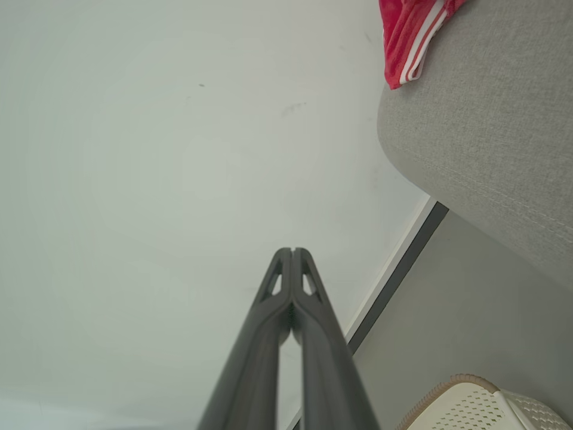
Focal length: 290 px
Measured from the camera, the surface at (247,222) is 0.65 meters away.
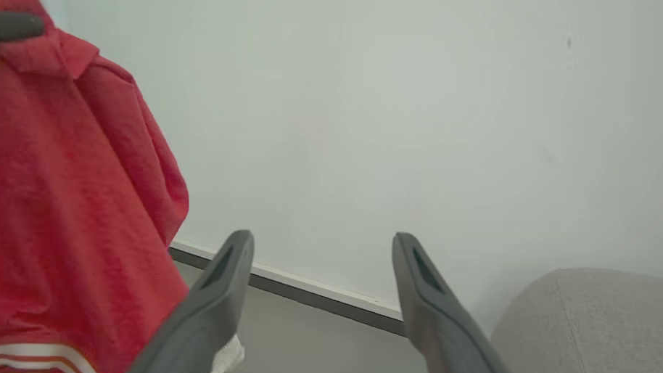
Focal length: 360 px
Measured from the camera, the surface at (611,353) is 0.30 meters away.
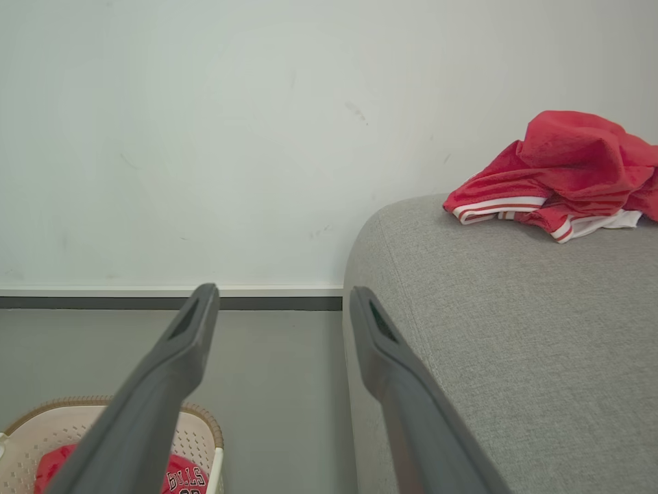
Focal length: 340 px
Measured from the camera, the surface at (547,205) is 0.36 meters away.
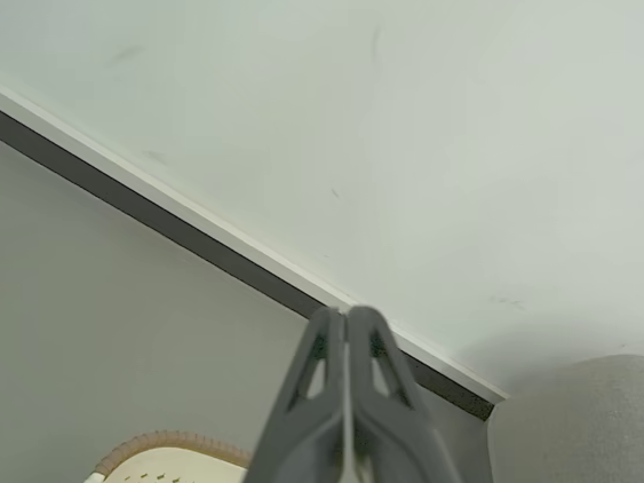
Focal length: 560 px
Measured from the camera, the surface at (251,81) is 0.63 meters away.
